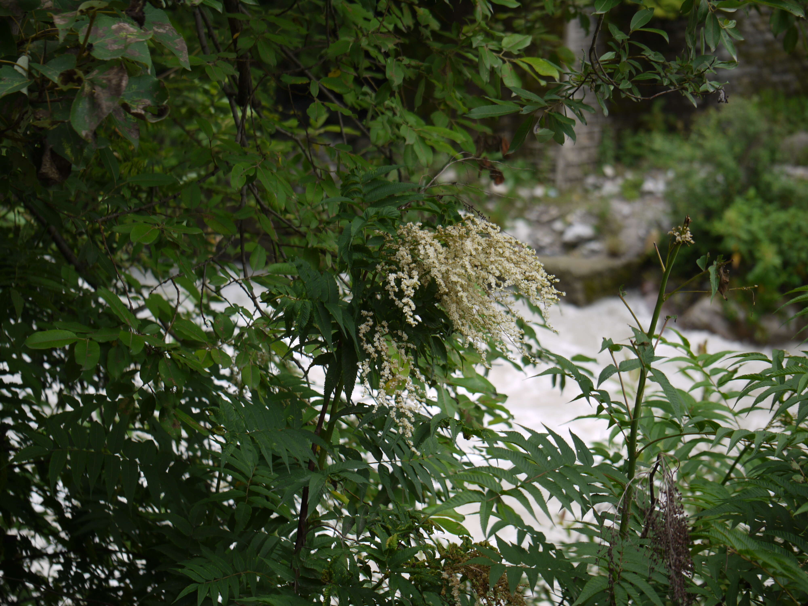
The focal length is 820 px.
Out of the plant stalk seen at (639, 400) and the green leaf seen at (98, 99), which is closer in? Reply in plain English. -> The green leaf is nearer the lens.
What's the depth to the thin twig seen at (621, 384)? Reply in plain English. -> 1.4 metres from the camera.
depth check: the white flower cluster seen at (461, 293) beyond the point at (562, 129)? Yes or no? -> No
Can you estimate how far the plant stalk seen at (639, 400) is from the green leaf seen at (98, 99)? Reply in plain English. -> Approximately 1.0 metres.
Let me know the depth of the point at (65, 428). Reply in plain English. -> That's 1.6 metres.
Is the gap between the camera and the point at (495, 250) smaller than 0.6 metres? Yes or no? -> No
